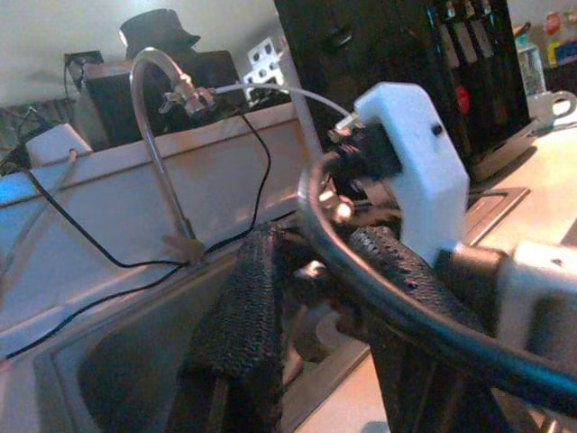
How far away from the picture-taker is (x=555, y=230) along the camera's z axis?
0.351 meters

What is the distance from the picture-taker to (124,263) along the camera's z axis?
1.958 ft

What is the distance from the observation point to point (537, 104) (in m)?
0.756

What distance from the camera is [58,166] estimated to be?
0.514 metres

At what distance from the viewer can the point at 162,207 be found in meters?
0.635

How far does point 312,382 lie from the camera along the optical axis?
243 millimetres

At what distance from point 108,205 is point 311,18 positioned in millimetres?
464

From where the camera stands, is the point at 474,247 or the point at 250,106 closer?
the point at 474,247

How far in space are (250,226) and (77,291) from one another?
324mm

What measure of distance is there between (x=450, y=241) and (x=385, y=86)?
7.1 cm

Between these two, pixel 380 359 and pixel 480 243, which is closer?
pixel 380 359

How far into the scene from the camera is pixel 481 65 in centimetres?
61.7

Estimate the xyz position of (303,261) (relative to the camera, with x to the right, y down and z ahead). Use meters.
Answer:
(0.003, 0.014, 0.115)

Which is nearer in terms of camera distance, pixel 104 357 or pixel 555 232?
pixel 555 232

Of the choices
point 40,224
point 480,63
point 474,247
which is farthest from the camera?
point 480,63

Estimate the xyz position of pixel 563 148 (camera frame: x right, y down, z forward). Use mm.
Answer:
(439, -114, 590)

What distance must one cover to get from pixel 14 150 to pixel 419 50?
604 millimetres

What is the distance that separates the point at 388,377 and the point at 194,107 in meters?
0.419

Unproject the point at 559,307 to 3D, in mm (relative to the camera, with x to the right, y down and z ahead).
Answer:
(92, 31, 126)

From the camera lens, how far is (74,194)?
549mm

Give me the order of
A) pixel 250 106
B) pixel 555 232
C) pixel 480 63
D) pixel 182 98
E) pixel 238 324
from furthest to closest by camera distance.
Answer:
pixel 250 106 > pixel 480 63 > pixel 182 98 > pixel 555 232 > pixel 238 324

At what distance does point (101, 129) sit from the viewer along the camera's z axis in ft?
2.213

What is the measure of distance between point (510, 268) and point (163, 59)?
457mm
